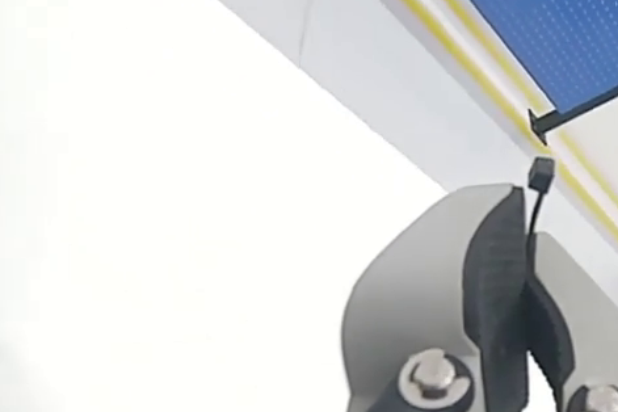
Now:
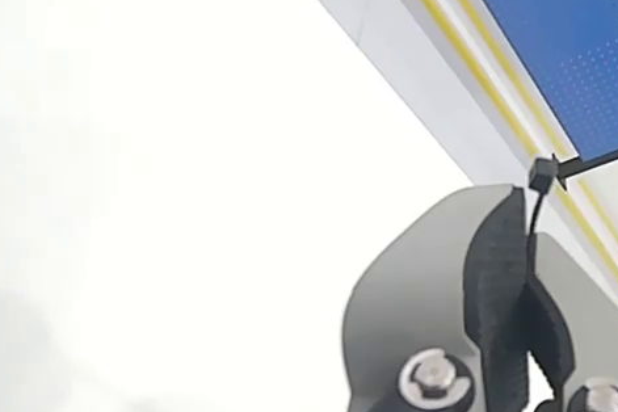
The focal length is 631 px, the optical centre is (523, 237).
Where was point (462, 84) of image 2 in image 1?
[426, 48]
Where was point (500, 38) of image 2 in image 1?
out of view
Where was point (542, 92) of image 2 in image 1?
[511, 47]
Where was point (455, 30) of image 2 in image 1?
out of view
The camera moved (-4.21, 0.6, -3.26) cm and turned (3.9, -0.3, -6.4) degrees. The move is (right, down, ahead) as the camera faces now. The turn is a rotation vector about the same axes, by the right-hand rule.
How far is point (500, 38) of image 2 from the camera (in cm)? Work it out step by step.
Same point in image 1: out of view, so can't triangulate
Depth by eye ≈ 245.9 cm
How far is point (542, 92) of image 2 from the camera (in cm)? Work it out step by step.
Same point in image 1: (511, 47)
Lens distortion: small
Without the rotation = (511, 47) rotated by (-3.9, 0.3, 6.4) degrees = (533, 93)
Disparity in x = 533 - 542 = -9 px, too small to triangulate
Depth by eye ≈ 259.3 cm
